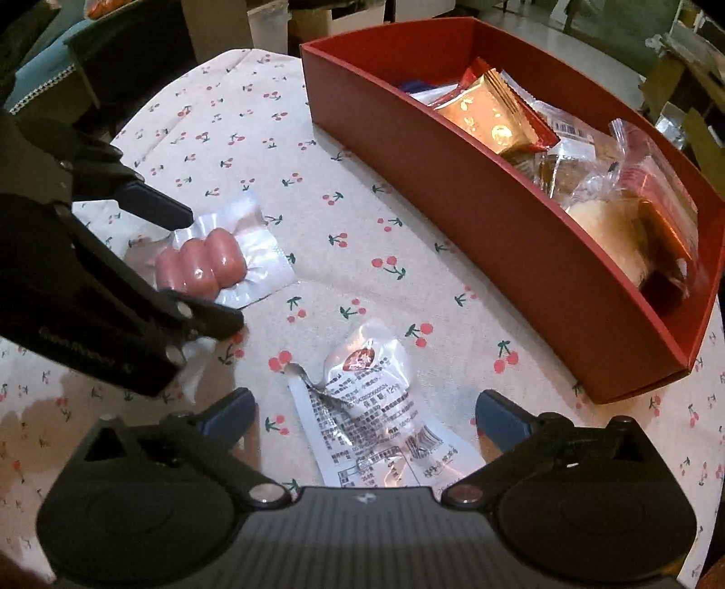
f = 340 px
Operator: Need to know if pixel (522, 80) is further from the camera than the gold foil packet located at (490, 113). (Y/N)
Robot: Y.
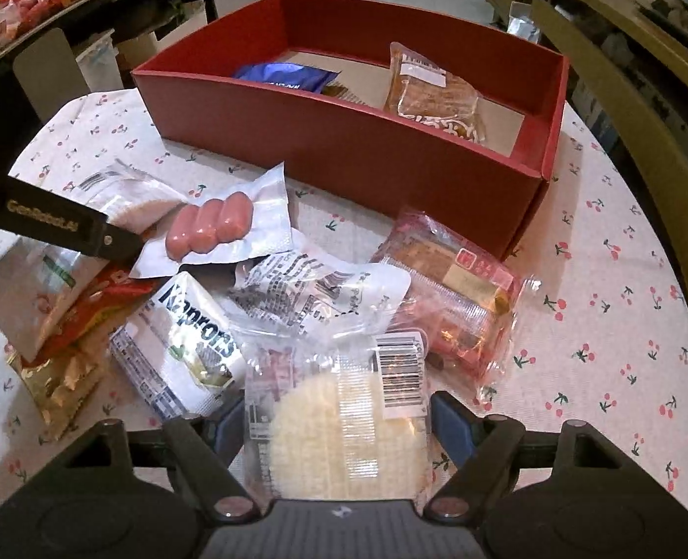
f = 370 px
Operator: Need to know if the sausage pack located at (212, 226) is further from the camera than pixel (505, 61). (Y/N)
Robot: N.
